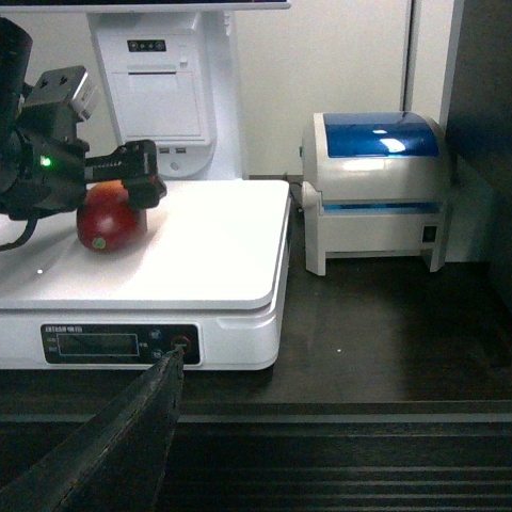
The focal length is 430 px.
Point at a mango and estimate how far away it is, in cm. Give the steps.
Location: (109, 221)
Edges: (81, 242), (128, 202)
Apparent size = sqrt((128 - 81)^2 + (242 - 202)^2) = 62 px
Actual size ≈ 5.2 cm
Depth = focal length * actual size / apparent size = 430 * 5.2 / 62 = 36.1 cm
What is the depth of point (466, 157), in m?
0.42
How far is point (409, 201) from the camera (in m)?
0.49
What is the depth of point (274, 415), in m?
0.37
